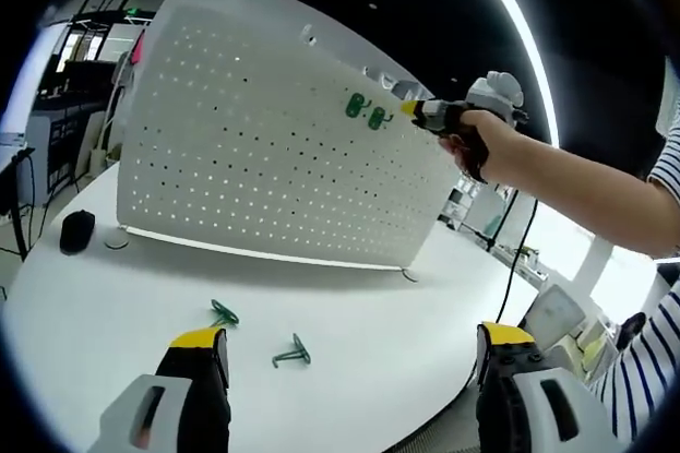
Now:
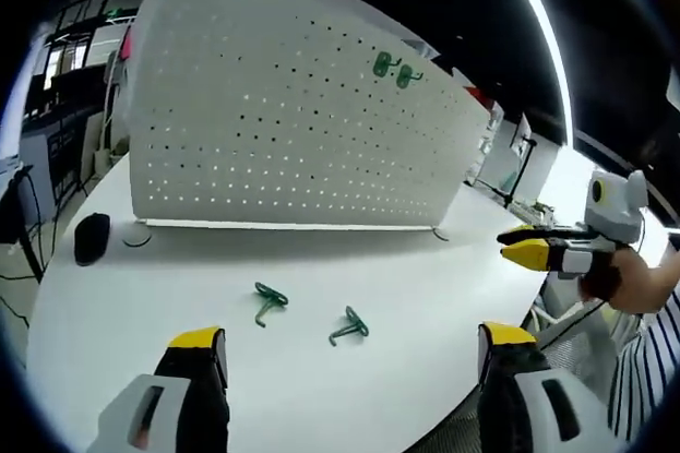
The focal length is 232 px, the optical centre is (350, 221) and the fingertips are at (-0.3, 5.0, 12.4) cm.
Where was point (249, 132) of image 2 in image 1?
[226, 162]
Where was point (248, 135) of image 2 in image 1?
[224, 165]
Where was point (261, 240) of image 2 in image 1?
[226, 262]
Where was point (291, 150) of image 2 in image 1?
[263, 183]
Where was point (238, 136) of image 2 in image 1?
[216, 165]
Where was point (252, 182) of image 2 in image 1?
[224, 208]
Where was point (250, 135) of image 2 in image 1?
[226, 165]
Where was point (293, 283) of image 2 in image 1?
[247, 304]
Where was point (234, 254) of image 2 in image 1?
[199, 272]
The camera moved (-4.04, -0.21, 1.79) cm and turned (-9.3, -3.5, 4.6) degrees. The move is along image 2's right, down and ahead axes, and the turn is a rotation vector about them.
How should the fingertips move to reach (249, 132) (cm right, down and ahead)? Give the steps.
Match in image 1: (226, 162)
Lens distortion: too large to triangulate
Estimated depth ≈ 28.0 cm
Right of the camera ≈ -13.8 cm
Down from the camera ≈ -12.2 cm
Offset = (right, down, depth) − fingertips = (-13.8, -12.2, 28.0) − (-0.3, 5.0, 12.4) = (-13.5, -17.2, 15.6) cm
Between the fingers? no
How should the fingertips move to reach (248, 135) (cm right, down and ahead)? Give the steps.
Match in image 1: (224, 165)
Lens distortion: too large to triangulate
Estimated depth ≈ 28.2 cm
Right of the camera ≈ -14.0 cm
Down from the camera ≈ -11.8 cm
Offset = (right, down, depth) − fingertips = (-14.0, -11.8, 28.2) − (-0.3, 5.0, 12.4) = (-13.7, -16.8, 15.8) cm
Between the fingers? no
